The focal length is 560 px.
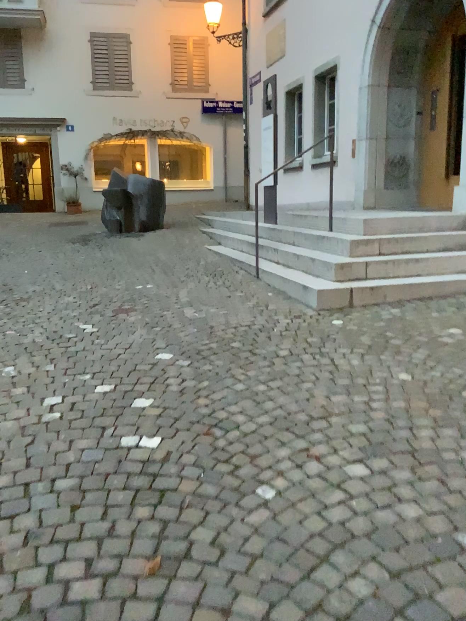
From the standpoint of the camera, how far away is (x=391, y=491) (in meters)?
2.22

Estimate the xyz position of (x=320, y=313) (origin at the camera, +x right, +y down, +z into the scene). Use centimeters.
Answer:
(72, 2, 465)

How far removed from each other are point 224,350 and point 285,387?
2.45 feet

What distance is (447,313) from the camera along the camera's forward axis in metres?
4.54

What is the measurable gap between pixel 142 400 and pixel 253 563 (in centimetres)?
139

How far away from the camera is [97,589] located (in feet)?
5.78

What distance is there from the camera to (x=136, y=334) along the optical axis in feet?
13.9

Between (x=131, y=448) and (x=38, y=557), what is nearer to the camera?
(x=38, y=557)

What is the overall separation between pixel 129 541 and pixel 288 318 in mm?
2784

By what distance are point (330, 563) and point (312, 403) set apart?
120 cm

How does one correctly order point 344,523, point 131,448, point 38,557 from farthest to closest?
point 131,448 → point 344,523 → point 38,557

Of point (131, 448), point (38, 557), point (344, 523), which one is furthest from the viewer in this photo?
point (131, 448)

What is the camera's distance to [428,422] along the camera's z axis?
2762 millimetres

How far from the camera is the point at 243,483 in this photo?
232cm

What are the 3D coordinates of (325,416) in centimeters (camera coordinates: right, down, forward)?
(47, 54, 286)

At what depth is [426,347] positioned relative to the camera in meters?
3.79

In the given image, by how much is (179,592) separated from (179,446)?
90 cm

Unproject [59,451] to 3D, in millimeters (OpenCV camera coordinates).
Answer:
(-784, 638, 2558)

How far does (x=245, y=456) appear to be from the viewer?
251 centimetres

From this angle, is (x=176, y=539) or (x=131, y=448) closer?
(x=176, y=539)

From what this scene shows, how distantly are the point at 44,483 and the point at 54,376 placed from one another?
1213 millimetres

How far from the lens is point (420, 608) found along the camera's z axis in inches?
65.4
